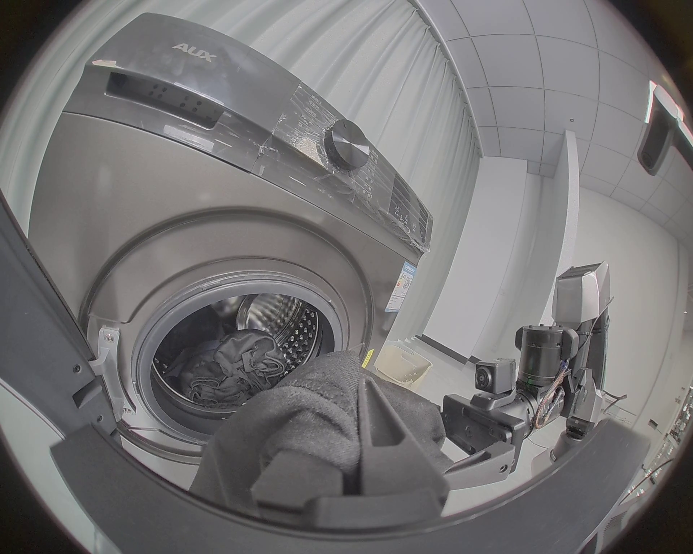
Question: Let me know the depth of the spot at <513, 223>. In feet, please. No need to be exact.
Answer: 6

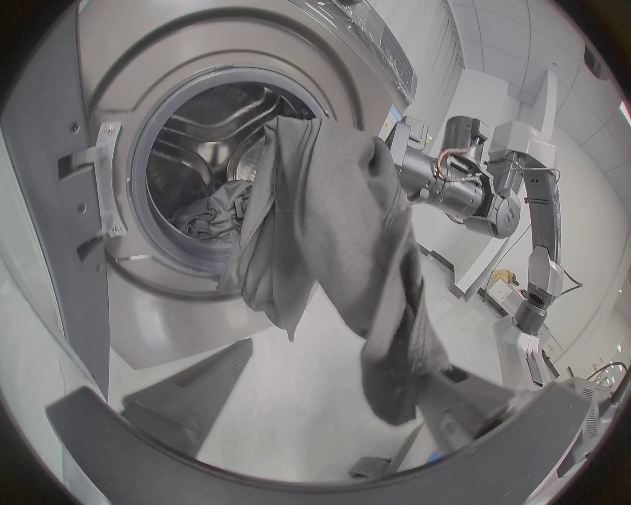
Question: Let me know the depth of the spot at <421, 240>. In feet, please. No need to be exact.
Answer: 7

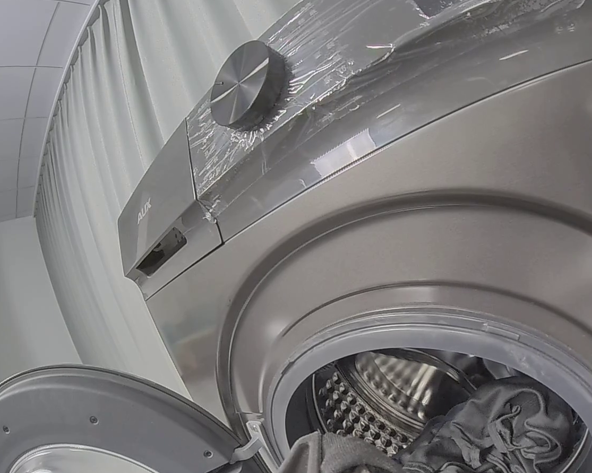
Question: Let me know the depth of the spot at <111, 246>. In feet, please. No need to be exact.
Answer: 5

